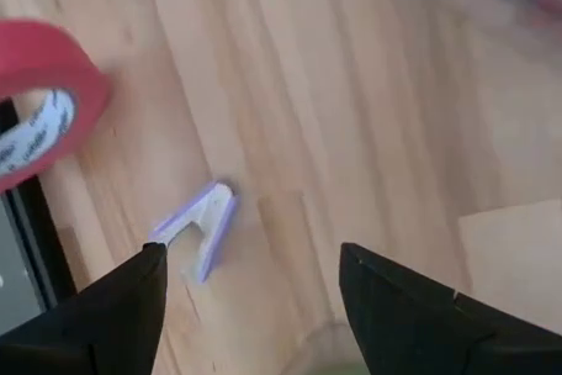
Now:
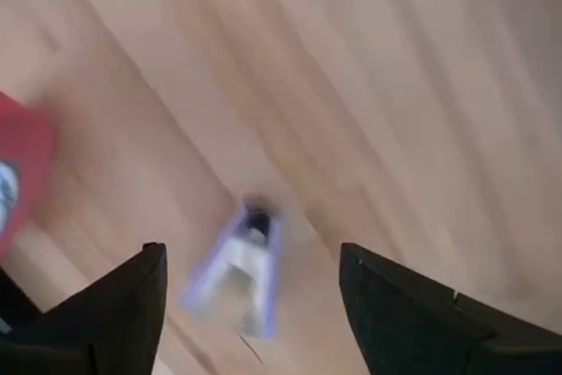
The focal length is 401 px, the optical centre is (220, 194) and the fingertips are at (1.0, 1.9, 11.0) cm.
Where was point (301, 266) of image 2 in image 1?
[245, 242]
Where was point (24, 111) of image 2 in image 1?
[96, 71]
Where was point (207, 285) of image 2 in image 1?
[171, 233]
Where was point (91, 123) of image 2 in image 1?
[135, 96]
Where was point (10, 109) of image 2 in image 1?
[87, 65]
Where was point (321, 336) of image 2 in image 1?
[244, 301]
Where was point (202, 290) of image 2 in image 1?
[167, 235]
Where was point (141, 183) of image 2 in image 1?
[153, 146]
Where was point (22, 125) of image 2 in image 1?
[91, 77]
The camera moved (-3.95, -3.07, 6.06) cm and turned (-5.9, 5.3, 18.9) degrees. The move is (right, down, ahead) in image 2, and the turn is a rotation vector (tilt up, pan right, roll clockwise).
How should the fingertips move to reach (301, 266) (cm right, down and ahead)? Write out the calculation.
In image 1: (245, 242)
Lens distortion: small
Without the rotation = (245, 242) rotated by (5.9, -5.3, -18.9) degrees = (216, 197)
Shift in x = 216 − 301 = -85 px
Pixels from centre = 216 − 220 = -4 px
Depth = (focal length × move right − pixels from centre × move ahead) / shift = (401 × (-3.95) − (-4) × 6.06) / (-85) = (-1583.95 − (-24.24)) / (-85) = -1559.71 / (-85) = 18.3 cm
Right of the camera = (x − centre x) × depth / focal length = (301 − 220) × 18.3 / 401 = 3.7 cm
Down from the camera = (y − centre y) × depth / focal length = (266 − 194) × 18.3 / 401 = 3.3 cm
Offset = (right, down, depth) − fingertips = (3.7, 3.3, 18.3) − (1.0, 1.9, 11.0) = (2.7, 1.4, 7.3) cm
Between the fingers? no
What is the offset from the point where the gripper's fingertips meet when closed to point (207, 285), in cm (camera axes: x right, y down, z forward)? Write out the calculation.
In image 1: (171, 233)
Lens distortion: small
Without the rotation = (171, 233) rotated by (5.9, -5.3, -18.9) degrees = (143, 213)
Shift in y = 213 − 285 = -72 px
Pixels from centre = 213 − 194 = 19 px
Depth = (focal length × move down − pixels from centre × move ahead) / shift = (401 × (-3.07) − 19 × 6.06) / (-72) = (-1231.07 − 115.14) / (-72) = -1346.21 / (-72) = 18.7 cm
Right of the camera = (x − centre x) × depth / focal length = (207 − 220) × 18.7 / 401 = -0.6 cm
Down from the camera = (y − centre y) × depth / focal length = (285 − 194) × 18.7 / 401 = 4.2 cm
Offset = (right, down, depth) − fingertips = (-0.6, 4.2, 18.7) − (1.0, 1.9, 11.0) = (-1.6, 2.3, 7.7) cm
Between the fingers? no
